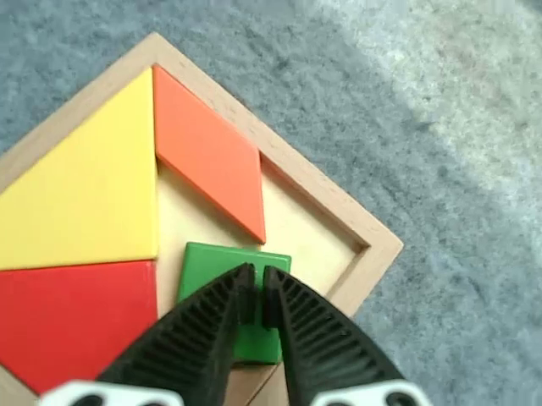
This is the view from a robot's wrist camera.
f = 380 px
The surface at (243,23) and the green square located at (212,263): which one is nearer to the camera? the green square located at (212,263)
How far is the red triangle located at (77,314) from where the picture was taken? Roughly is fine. approx. 12 centimetres
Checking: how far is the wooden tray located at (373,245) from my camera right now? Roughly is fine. approx. 14 centimetres
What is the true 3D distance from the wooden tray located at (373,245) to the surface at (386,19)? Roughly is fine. approx. 10 centimetres
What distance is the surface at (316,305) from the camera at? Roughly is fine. approx. 11 centimetres
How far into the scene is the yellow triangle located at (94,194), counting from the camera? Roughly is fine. approx. 12 centimetres
